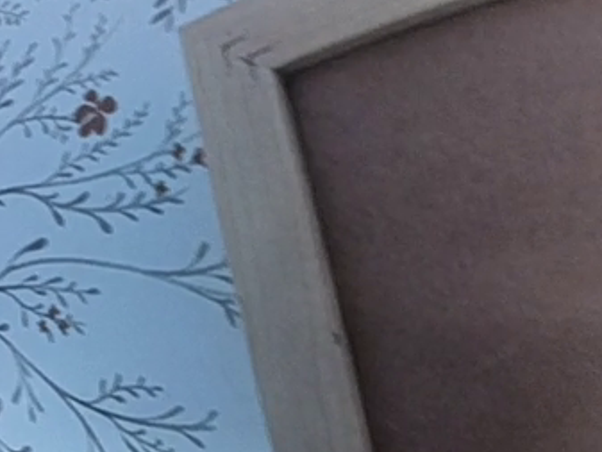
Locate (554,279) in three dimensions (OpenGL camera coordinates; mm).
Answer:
(41, -8, -93)

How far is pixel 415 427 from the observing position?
10.0cm

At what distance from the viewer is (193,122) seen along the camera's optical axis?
0.146 metres

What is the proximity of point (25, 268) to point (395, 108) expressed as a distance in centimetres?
12.0

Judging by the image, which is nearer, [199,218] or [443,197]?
[443,197]

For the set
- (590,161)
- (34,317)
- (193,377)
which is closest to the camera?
(590,161)

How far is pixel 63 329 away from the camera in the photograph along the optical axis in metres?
0.159

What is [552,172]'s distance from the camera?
3.71 inches

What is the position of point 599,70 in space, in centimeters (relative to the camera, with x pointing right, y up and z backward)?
(4.9, 2.7, -9.2)

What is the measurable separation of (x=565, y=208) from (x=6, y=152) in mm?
158

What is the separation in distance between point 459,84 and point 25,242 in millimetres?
130

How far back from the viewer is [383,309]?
104 mm

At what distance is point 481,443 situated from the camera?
0.095 m

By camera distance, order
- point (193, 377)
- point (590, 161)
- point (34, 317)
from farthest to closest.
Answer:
point (34, 317) > point (193, 377) > point (590, 161)

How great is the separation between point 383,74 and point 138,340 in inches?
3.52

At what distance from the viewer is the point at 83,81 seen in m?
0.162

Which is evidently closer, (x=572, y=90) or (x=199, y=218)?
(x=572, y=90)

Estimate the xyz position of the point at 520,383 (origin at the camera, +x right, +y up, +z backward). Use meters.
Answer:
(0.036, -0.025, -0.094)

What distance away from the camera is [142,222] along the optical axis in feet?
0.493

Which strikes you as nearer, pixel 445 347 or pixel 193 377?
pixel 445 347

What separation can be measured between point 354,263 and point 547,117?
42 millimetres

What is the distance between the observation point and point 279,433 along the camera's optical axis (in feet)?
0.345
